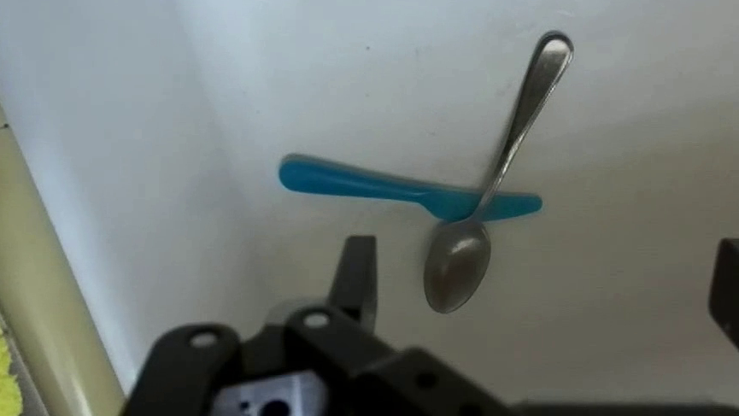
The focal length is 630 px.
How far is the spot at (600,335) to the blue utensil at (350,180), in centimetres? 21.2 cm
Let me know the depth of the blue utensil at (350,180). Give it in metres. 0.406 m
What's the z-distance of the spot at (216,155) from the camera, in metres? 0.403 m
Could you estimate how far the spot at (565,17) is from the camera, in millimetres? 374 mm
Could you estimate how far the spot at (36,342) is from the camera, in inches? 10.4 in
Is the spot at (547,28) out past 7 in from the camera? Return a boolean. true
